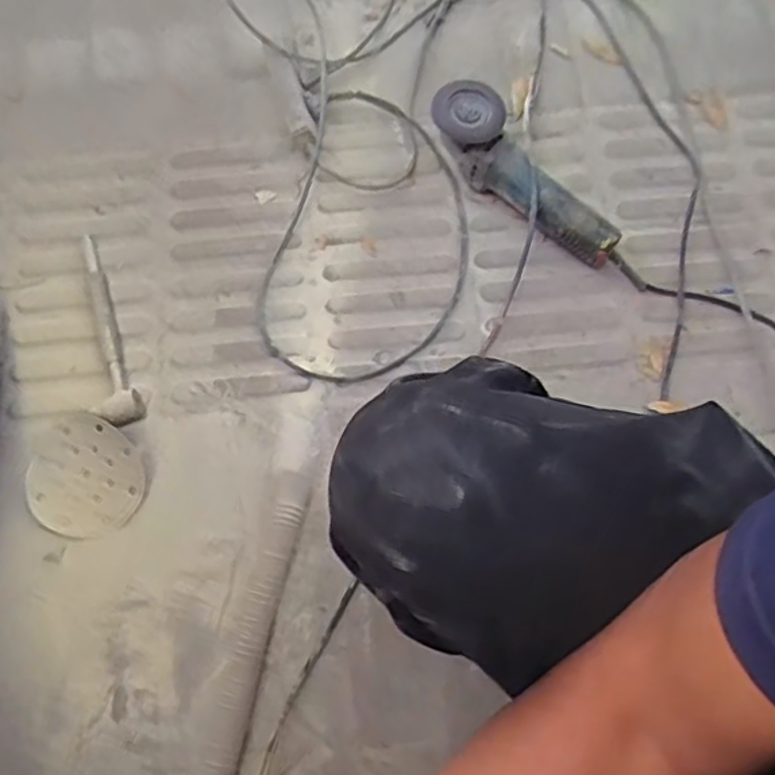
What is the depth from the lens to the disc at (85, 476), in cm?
88.4
